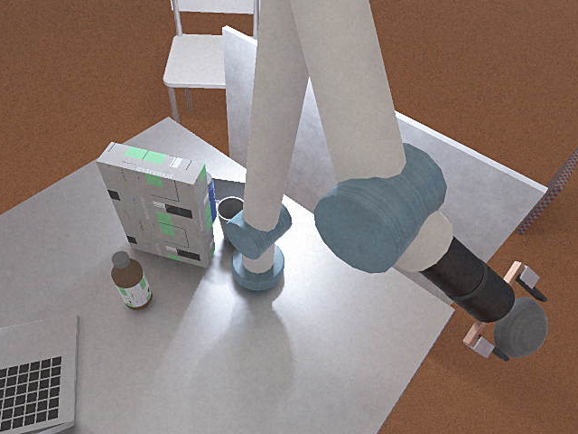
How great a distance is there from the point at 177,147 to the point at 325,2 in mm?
877

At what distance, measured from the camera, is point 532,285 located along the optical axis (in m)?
0.499

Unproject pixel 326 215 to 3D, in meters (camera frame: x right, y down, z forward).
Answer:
(0.036, -0.001, 0.396)

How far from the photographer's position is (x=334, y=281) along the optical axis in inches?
36.64

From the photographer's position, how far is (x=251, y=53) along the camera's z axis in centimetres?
122.2

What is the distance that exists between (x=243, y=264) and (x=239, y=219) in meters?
0.165

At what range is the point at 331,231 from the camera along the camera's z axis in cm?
40.6

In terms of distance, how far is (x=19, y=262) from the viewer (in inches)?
35.45

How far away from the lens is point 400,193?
0.370 meters

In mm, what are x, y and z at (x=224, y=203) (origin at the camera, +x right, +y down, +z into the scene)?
(-148, -30, 936)

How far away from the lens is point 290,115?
542mm

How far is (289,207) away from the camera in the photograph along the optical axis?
1056 mm

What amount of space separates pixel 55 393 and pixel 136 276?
0.249 metres

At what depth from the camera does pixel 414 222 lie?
376 millimetres

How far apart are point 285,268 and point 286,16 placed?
608 mm

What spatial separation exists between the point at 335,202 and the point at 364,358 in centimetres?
55.1

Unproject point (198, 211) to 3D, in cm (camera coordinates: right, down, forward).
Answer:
(-17.1, -1.1, 76.9)
